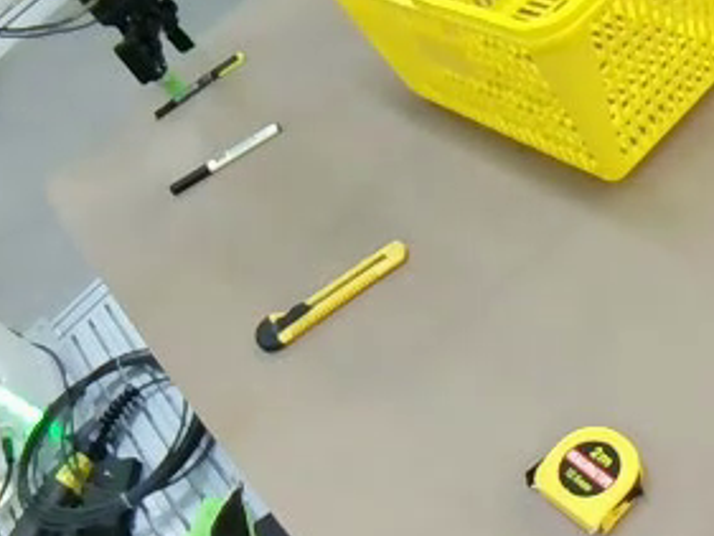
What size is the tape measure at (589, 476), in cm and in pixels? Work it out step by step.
Physical size ≈ 5.8 cm
Edge pixels: (561, 511), (623, 437)
Size in pixels = √((623 - 561)² + (511 - 437)²) = 97 px
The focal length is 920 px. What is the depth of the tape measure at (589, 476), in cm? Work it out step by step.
Depth = focal length · physical size / size in pixels = 920 · 5.8 / 97 = 55.0 cm
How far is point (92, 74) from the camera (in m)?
3.444
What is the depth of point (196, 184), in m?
0.936
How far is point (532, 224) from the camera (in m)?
0.721
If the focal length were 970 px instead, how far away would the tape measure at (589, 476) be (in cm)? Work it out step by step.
Depth = focal length · physical size / size in pixels = 970 · 5.8 / 97 = 58.0 cm
